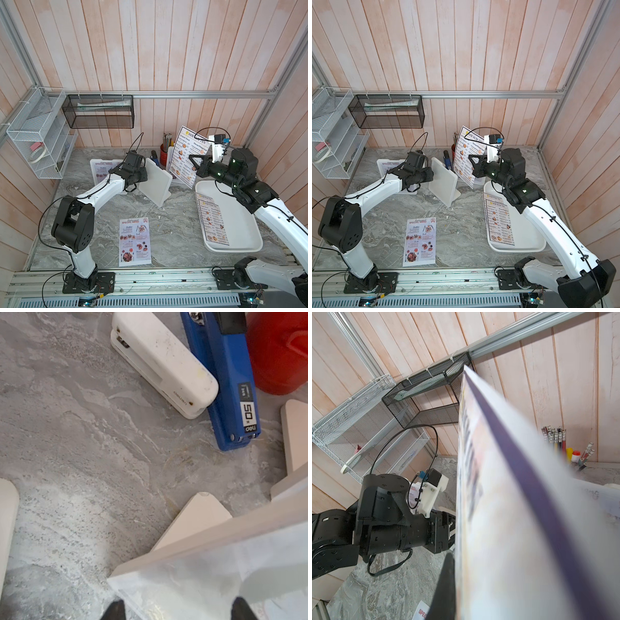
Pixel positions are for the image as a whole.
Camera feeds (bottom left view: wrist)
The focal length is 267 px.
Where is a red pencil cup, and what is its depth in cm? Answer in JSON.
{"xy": [306, 328], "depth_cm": 20.3}
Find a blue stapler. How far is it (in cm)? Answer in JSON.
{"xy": [228, 367], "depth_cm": 21.9}
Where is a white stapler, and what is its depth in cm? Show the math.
Position in the image: (161, 355)
Opposite edges: (142, 376), (178, 340)
Span in the image = sqrt((178 - 142)^2 + (376 - 340)^2) = 51 px
Physical span ≈ 4.3 cm
Distance = focal length * physical span / span in the image = 267 * 4.3 / 51 = 22.5 cm
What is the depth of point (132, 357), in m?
0.232
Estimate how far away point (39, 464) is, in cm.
20.8
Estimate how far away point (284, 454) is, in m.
0.271
